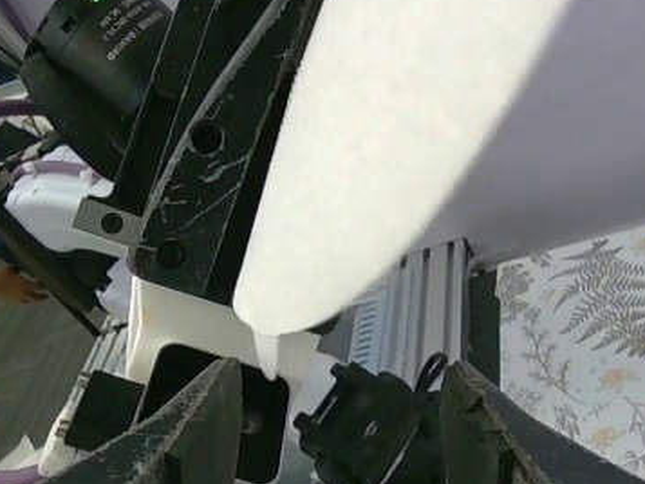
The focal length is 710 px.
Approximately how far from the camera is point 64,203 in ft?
1.48

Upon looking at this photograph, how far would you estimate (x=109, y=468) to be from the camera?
89 millimetres

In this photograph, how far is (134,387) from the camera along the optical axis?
205 millimetres

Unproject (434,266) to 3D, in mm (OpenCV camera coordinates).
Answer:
(127, 28, 796)

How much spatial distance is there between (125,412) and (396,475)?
0.39 meters

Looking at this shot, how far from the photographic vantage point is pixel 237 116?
16.9 centimetres

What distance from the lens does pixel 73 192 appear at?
44.1 cm

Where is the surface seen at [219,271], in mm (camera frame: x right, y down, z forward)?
(-27, 8, 188)

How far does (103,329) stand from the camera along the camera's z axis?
3.463ft

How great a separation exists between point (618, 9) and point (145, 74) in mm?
490

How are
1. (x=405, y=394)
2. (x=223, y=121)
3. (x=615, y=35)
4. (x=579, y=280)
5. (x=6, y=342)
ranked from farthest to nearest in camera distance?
1. (x=6, y=342)
2. (x=579, y=280)
3. (x=615, y=35)
4. (x=405, y=394)
5. (x=223, y=121)

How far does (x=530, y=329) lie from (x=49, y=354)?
2484 millimetres

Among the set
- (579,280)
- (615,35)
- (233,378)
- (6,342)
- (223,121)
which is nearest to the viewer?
(233,378)

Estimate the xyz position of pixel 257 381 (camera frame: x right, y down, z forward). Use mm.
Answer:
(-19, 42, 210)

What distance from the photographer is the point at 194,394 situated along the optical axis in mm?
121

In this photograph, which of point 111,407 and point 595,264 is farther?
point 595,264

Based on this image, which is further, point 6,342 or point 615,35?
point 6,342

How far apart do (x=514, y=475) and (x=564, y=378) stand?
55.7 cm

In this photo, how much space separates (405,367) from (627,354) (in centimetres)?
21.5

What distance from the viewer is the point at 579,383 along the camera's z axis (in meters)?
0.59

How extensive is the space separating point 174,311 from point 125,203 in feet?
0.11

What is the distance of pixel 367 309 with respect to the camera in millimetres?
800

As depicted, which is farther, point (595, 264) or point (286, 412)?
point (595, 264)
